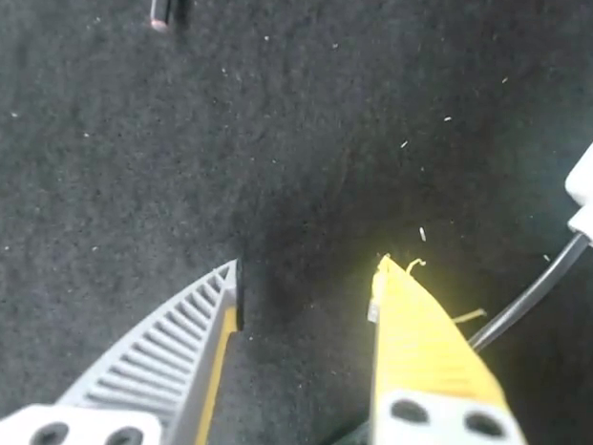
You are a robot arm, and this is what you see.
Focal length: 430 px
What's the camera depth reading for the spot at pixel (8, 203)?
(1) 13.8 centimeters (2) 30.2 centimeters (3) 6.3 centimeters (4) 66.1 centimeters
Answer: (1) 13.8 centimeters
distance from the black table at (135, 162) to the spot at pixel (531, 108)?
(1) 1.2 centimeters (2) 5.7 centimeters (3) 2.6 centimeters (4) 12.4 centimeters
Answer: (4) 12.4 centimeters
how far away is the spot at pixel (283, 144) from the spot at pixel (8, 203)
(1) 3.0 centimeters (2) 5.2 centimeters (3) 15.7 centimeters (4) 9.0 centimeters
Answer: (4) 9.0 centimeters
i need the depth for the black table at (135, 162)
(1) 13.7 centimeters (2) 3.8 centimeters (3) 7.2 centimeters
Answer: (1) 13.7 centimeters
